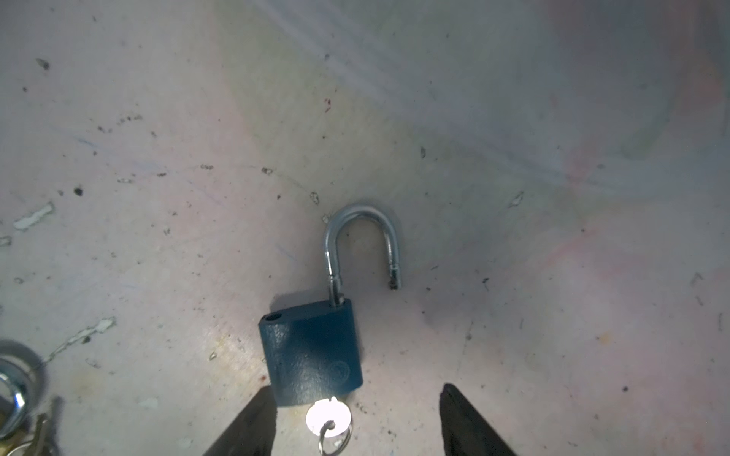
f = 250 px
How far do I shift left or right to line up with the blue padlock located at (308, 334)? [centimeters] 1.8 cm to the left
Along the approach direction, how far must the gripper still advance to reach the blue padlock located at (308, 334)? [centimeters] 1.5 cm
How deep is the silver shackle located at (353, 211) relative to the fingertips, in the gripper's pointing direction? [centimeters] 4.2 cm
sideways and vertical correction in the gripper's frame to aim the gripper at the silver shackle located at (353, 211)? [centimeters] 0.1 cm to the right, then 5.2 cm up
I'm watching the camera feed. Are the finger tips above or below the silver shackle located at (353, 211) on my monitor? below
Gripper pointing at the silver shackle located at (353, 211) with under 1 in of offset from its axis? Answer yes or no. no
